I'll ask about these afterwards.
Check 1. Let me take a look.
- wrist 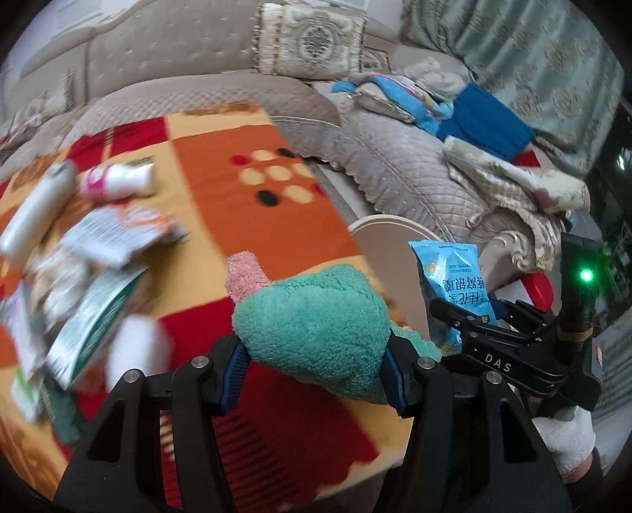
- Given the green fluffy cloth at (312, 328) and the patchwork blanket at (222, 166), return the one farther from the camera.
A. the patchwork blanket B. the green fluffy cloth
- A. the patchwork blanket
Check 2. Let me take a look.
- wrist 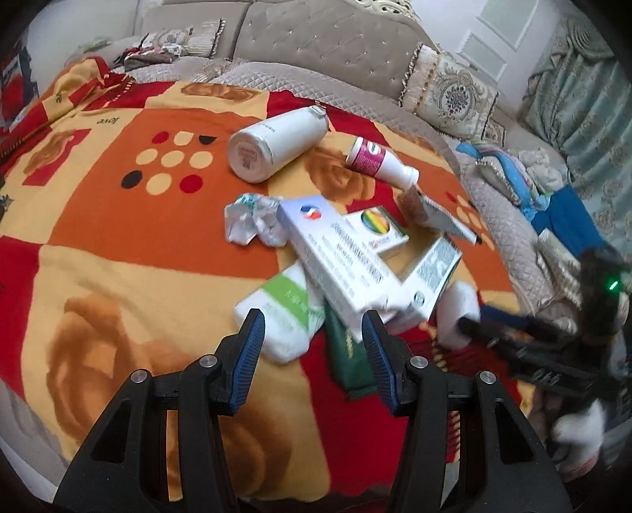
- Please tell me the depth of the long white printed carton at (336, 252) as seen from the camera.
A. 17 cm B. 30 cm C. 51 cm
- A. 17 cm
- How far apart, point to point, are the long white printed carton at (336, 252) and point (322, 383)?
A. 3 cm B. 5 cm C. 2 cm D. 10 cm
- D. 10 cm
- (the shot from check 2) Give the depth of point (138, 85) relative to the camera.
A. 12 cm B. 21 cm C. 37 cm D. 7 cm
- C. 37 cm
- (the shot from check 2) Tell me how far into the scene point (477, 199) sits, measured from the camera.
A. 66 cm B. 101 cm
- B. 101 cm
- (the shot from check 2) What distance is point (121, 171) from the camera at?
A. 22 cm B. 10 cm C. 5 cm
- A. 22 cm
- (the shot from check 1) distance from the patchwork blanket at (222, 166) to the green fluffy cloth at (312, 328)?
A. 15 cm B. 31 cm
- B. 31 cm
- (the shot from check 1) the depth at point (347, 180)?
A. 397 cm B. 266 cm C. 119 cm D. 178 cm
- C. 119 cm
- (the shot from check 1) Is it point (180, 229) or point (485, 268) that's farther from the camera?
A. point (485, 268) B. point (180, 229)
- A. point (485, 268)
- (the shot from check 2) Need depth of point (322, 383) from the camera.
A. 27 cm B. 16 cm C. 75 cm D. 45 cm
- B. 16 cm
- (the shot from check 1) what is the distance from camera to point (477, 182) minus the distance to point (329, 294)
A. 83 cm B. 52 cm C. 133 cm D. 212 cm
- B. 52 cm
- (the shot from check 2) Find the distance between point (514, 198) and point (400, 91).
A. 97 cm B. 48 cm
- A. 97 cm
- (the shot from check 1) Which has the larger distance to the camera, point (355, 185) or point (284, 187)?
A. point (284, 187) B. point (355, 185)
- B. point (355, 185)
